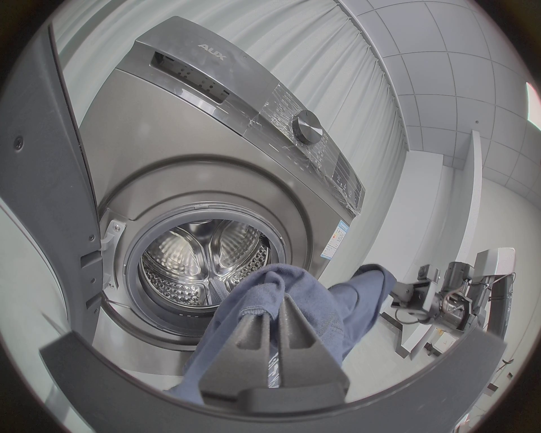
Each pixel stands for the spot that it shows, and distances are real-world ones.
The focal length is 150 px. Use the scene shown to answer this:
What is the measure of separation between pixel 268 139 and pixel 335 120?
111.3 centimetres

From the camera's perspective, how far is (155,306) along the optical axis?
0.235 meters

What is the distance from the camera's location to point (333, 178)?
0.946 ft

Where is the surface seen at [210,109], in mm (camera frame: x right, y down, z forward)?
(-77, -137, 155)

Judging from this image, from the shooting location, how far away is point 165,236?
1.432 feet

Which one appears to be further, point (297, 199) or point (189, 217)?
point (297, 199)

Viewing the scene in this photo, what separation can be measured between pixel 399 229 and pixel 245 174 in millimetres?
2629

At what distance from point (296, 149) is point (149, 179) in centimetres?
22.5

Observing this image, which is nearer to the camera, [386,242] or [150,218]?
[150,218]

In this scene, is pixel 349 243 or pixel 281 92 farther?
pixel 349 243

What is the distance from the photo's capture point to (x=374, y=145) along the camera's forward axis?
4.331 feet

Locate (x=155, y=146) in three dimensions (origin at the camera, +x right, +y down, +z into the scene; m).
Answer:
(-0.142, -0.086, 0.142)

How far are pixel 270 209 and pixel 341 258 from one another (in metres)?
1.751

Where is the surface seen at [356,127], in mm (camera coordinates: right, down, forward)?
(786, -810, 1100)

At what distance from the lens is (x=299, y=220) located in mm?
299

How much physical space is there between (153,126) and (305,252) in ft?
1.200

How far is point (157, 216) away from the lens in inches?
6.78

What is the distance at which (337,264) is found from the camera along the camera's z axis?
1673 millimetres

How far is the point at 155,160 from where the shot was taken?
14.9 centimetres

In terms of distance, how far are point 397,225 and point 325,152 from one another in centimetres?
251.0

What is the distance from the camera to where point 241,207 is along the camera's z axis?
0.766 ft

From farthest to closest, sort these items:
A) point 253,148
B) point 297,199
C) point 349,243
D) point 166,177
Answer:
point 349,243, point 297,199, point 253,148, point 166,177

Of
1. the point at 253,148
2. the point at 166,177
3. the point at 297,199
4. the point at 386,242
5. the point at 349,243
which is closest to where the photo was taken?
the point at 166,177
